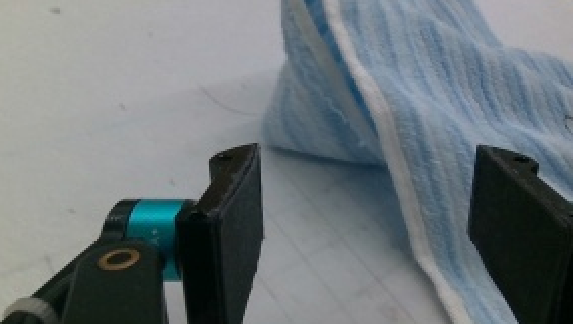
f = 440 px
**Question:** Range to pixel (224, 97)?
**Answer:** approximately 24.3 cm

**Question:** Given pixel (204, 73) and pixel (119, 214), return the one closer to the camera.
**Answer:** pixel (119, 214)

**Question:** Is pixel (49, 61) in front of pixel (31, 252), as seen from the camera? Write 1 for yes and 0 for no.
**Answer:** 0

